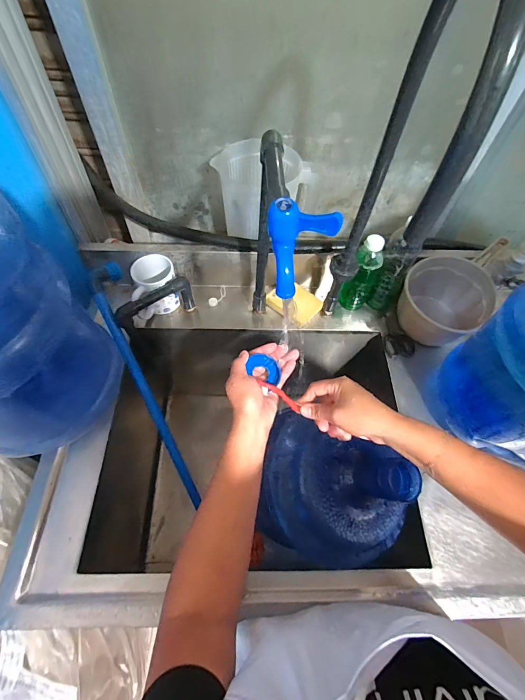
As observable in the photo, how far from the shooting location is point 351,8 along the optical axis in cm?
47.6

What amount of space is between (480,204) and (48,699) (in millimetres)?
1236

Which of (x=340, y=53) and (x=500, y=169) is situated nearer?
(x=340, y=53)

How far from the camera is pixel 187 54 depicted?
0.528 meters

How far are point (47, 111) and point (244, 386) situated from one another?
58.5 centimetres

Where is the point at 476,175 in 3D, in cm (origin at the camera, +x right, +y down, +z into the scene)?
(42.2, -34.5, 65.7)

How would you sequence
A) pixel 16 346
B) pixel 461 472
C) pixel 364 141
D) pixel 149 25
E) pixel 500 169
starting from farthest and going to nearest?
pixel 500 169
pixel 364 141
pixel 149 25
pixel 16 346
pixel 461 472

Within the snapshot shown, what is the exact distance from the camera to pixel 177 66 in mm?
539

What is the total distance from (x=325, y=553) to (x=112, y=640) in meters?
0.570

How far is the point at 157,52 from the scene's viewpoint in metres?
0.524

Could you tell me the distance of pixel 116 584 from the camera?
0.481 metres

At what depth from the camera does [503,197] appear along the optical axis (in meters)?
0.737

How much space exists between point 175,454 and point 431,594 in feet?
1.655

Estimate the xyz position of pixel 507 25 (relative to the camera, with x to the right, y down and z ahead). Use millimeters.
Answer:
(145, -192, 196)

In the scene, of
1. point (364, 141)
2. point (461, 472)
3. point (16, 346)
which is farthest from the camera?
point (364, 141)

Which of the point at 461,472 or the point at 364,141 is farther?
the point at 364,141

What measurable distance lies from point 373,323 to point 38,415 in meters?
0.628

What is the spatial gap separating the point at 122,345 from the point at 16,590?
0.393 metres

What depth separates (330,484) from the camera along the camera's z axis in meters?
0.483

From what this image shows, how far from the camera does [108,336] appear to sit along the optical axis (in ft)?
2.009

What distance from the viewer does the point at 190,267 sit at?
2.345 feet

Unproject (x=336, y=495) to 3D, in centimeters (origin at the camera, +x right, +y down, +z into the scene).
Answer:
(10.6, 21.1, 48.0)

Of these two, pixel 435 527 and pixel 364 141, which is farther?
pixel 364 141
